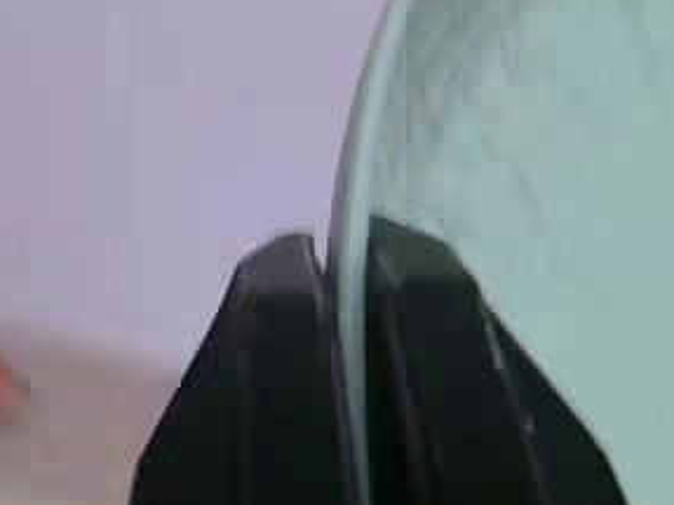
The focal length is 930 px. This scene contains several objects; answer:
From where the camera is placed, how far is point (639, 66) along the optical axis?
14.0cm

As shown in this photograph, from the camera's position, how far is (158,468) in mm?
66

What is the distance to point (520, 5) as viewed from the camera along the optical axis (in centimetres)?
12.7

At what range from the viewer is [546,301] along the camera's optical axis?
123 millimetres

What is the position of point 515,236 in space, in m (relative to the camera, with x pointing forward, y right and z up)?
(0.122, 0.023, 0.002)

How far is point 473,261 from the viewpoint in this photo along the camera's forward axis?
11.8cm

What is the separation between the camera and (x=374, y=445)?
0.077 meters

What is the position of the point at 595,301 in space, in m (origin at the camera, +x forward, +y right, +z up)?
(0.128, 0.034, -0.006)

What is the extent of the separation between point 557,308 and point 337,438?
0.065m

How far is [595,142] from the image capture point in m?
0.133

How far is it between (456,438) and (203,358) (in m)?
0.020

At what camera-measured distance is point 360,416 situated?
0.079m

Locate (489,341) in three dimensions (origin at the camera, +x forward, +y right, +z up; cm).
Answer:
(7.4, 1.2, -0.7)

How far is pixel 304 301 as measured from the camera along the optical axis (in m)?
0.075

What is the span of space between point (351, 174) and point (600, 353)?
0.056 metres
